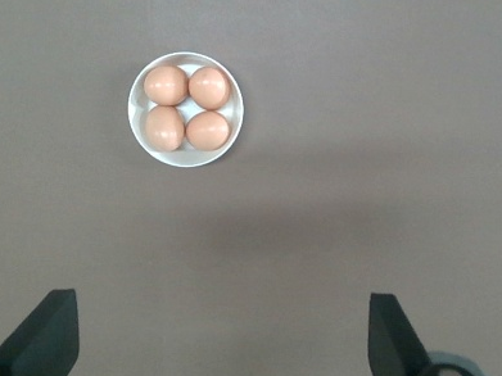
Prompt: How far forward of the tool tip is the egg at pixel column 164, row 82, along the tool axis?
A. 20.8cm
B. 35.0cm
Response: B.

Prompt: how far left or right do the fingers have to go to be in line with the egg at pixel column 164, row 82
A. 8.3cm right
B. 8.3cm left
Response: B.

